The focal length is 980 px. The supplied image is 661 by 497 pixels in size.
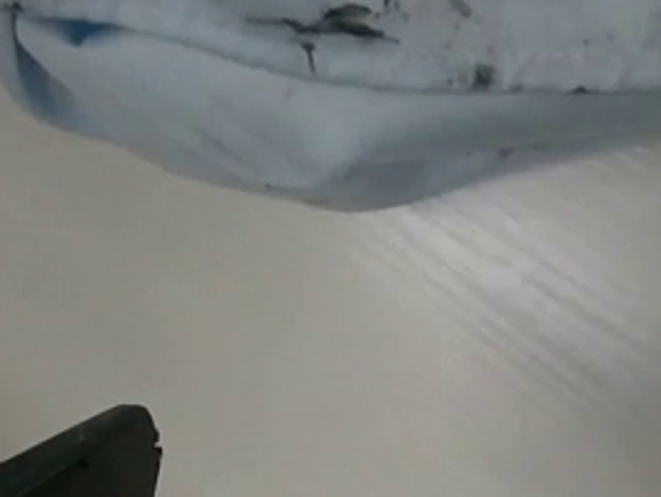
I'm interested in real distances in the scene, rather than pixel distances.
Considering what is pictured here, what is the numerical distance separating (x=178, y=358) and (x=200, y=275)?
0.029 m

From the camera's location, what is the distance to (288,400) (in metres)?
0.278

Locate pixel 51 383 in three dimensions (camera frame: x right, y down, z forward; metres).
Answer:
(-0.089, 0.044, 0.327)

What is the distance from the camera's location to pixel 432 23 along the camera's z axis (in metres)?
0.171

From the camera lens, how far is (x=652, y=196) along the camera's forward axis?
0.685 ft

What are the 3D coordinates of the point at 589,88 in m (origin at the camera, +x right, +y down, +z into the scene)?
(0.044, -0.027, 0.162)

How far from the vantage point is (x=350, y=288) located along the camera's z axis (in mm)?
257

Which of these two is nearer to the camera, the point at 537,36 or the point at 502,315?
the point at 537,36

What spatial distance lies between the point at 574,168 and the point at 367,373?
8.1 centimetres

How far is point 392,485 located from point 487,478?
29mm

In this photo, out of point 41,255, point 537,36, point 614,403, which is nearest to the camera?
point 537,36

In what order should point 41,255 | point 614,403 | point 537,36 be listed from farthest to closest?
1. point 41,255
2. point 614,403
3. point 537,36

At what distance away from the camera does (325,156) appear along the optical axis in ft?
0.620

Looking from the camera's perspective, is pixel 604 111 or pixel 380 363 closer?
pixel 604 111

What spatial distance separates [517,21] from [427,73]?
18 millimetres

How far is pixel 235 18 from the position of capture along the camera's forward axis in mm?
191

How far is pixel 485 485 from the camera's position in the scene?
9.87 inches

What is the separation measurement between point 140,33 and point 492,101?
0.249 ft

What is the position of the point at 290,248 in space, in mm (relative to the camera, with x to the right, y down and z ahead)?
(-10, 0, 264)

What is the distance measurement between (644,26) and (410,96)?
0.043 metres

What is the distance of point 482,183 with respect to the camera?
229 millimetres

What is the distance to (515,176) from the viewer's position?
0.735ft

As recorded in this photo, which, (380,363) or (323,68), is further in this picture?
(380,363)
